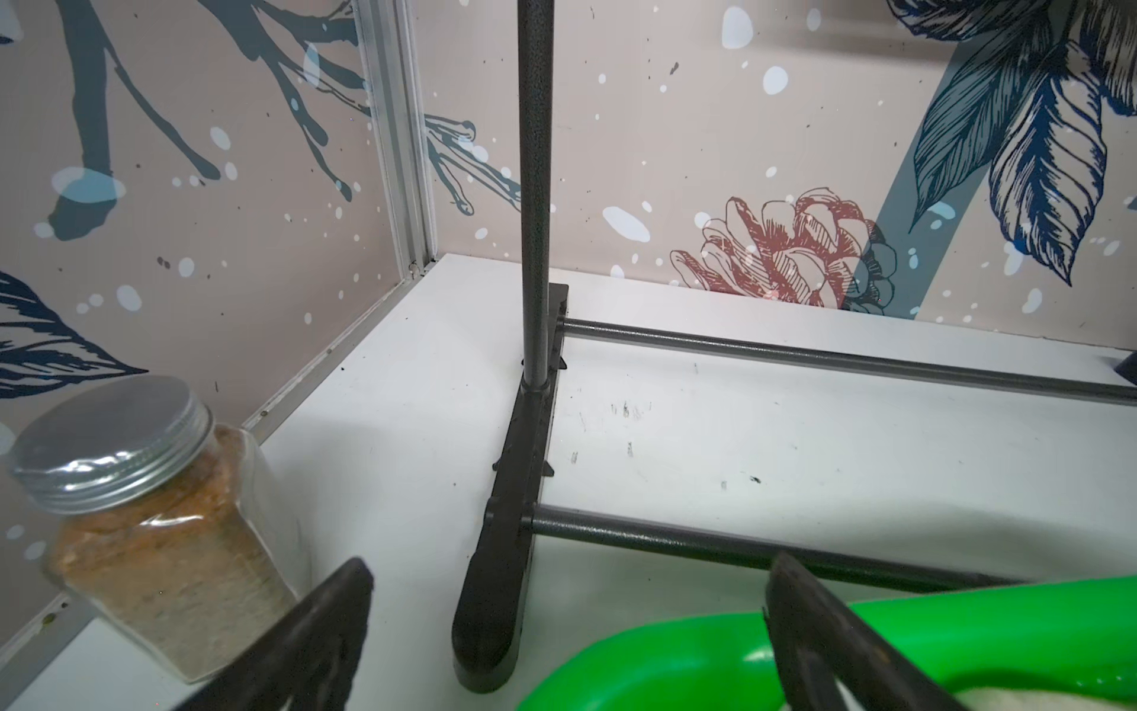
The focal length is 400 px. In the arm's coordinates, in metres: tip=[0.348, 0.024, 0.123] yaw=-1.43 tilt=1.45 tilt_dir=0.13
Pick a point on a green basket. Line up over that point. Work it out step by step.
Green basket: pixel (677, 652)
Where the gripper would land: below the image
Offset right in the image: about 0.029 m
Offset up in the image: about -0.007 m, ignoring height (the point only appears above the landing spot because of the viewpoint)
Image right, in the arm's axes = (cos(yaw), sin(yaw)) = (cos(-1.43), sin(-1.43)) = (0.140, -0.990)
Image up, in the arm's axes = (-sin(yaw), cos(yaw)) = (0.990, 0.140)
Move = offset right * image right + offset up * image up = 0.029 * (0.140, -0.990) + (-0.007) * (0.990, 0.140) = (-0.003, -0.030) m
Target = tip + move = (0.348, 0.024) + (-0.003, -0.030) = (0.345, -0.006) m
Distance to move = sqrt((-0.003)^2 + (-0.030)^2) = 0.030 m
Lined up before the move (within 0.02 m)? 0.030 >= 0.02, so no
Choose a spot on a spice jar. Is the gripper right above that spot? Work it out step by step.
Spice jar: pixel (147, 523)
Where the gripper would land: below the image
Offset right in the image: about -0.128 m
Offset up in the image: about 0.024 m
Image right, in the arm's axes = (cos(yaw), sin(yaw)) = (cos(-1.43), sin(-1.43)) = (0.140, -0.990)
Image up, in the arm's axes = (-sin(yaw), cos(yaw)) = (0.990, 0.140)
Move = offset right * image right + offset up * image up = -0.128 * (0.140, -0.990) + 0.024 * (0.990, 0.140) = (0.006, 0.130) m
Target = tip + move = (0.348, 0.024) + (0.006, 0.130) = (0.354, 0.154) m
Distance to move = sqrt(0.006^2 + 0.130^2) = 0.130 m
Lined up (within 0.02 m)? 0.130 >= 0.02, so no
